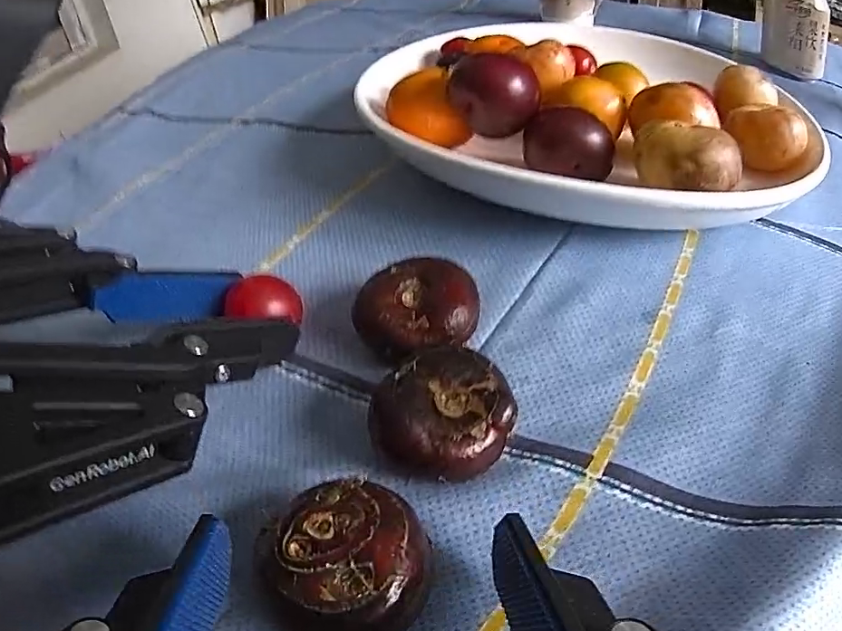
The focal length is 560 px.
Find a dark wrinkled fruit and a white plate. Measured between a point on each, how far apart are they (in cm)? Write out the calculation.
Dark wrinkled fruit: at (342, 566), depth ≈ 11.4 cm
White plate: at (488, 169), depth ≈ 18.7 cm
Gap across the image ≈ 12.6 cm
Depth gap = 18.7 − 11.4 = 7.3 cm
Distance = √(gap across the image² + depth gap²) = √(12.6² + 7.3²) = 14.6 cm
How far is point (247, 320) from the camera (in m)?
0.168
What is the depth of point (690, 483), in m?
0.134
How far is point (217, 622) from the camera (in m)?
0.130
